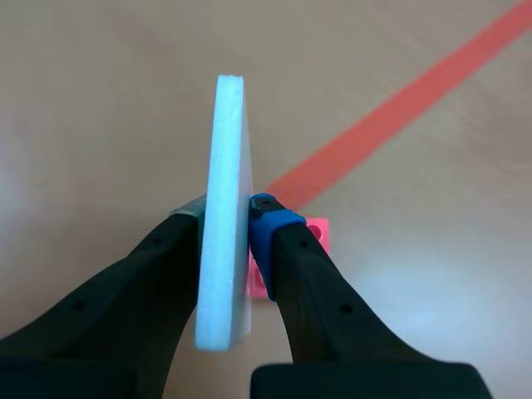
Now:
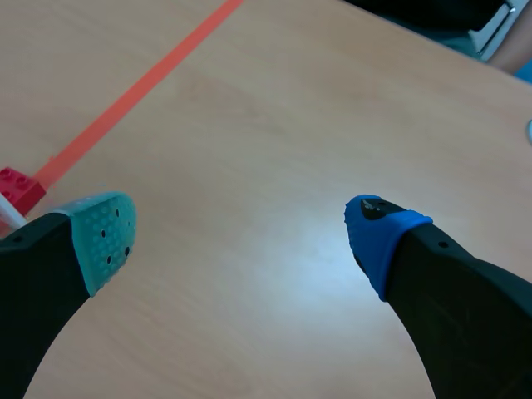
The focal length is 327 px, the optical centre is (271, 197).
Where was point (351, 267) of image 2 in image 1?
out of view
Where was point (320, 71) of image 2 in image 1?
out of view
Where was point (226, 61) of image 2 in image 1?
out of view
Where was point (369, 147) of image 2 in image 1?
out of view
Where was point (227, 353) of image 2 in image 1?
out of view
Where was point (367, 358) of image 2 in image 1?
out of view
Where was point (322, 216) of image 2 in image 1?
out of view
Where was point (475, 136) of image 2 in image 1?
out of view
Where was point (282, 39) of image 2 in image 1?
out of view
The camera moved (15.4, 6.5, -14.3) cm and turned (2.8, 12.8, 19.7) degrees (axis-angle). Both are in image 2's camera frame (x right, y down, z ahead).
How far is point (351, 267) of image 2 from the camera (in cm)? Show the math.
Match in image 1: out of view, so can't triangulate
Estimated depth ≈ 29.6 cm
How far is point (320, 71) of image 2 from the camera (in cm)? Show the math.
Match in image 1: out of view, so can't triangulate
Estimated depth ≈ 41.1 cm
